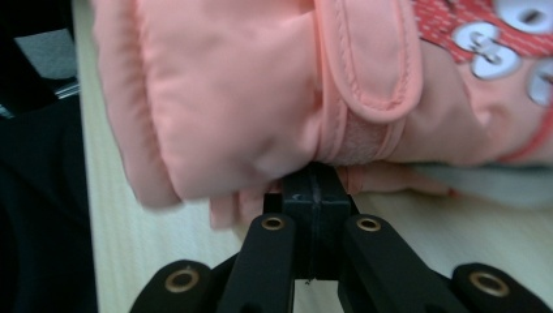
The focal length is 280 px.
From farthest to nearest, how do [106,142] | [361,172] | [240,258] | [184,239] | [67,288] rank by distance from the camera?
[67,288]
[106,142]
[184,239]
[361,172]
[240,258]

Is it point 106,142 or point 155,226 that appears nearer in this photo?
point 155,226

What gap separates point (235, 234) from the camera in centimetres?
12.9

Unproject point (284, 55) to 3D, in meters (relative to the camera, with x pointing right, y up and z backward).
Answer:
(0.002, 0.026, -0.073)

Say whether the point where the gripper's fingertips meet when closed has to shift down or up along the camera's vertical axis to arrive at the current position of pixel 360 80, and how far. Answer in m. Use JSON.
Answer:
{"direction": "up", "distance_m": 0.027}

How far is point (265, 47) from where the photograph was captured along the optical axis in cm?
7.3

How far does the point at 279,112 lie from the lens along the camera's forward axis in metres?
0.077

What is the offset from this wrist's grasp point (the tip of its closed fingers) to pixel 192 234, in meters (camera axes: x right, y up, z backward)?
(-0.049, -0.030, -0.022)

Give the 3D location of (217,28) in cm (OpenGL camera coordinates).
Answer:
(-1.5, 3.3, -7.3)

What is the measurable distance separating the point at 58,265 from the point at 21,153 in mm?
109

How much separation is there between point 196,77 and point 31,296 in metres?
0.232

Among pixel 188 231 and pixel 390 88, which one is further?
pixel 188 231

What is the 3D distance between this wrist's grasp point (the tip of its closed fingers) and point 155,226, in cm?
7.8

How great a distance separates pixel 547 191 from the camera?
93 mm

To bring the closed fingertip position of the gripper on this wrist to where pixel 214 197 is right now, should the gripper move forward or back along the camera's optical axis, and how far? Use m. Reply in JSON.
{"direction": "back", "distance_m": 0.024}

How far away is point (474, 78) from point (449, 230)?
62 mm

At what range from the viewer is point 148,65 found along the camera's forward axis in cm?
7.5

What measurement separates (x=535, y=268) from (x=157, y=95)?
0.489 ft

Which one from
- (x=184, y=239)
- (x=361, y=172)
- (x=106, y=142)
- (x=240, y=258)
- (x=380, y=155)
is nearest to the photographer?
(x=240, y=258)

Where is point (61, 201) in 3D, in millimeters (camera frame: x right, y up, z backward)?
(-175, -37, -230)

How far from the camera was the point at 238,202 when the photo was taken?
102 millimetres

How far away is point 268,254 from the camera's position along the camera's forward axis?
0.193ft

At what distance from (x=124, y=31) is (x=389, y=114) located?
0.072 m

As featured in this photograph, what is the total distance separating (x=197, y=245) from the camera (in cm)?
13.2

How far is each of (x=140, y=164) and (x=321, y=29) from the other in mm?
61

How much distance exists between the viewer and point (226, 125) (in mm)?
75

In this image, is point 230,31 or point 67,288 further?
point 67,288
